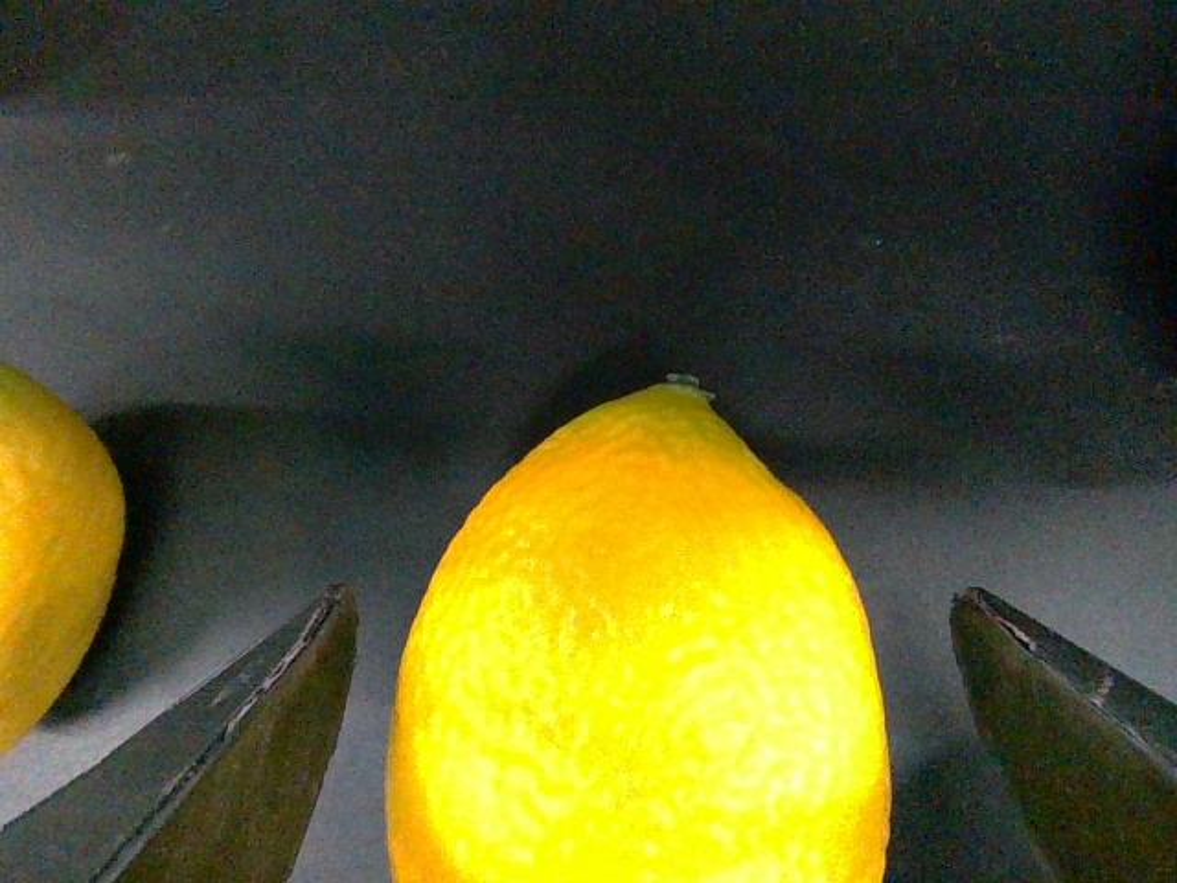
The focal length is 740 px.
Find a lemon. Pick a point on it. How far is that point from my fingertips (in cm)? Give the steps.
Where the fingertips would meet: at (646, 615), depth: about 10.0 cm
Lemon: at (639, 698), depth: about 7.4 cm
Forward = object depth - fingertip depth = 7.4 - 10.0 = -2.6 cm
Right of the fingertips: about -0.3 cm
Down from the fingertips: about 0.3 cm
Total distance = sqrt(forward^2 + right^2 + down^2) = sqrt((-2.6)^2 + (-0.3)^2 + 0.3^2) = 2.6 cm
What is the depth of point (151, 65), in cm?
15.8
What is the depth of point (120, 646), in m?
0.14
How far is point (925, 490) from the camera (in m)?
0.14
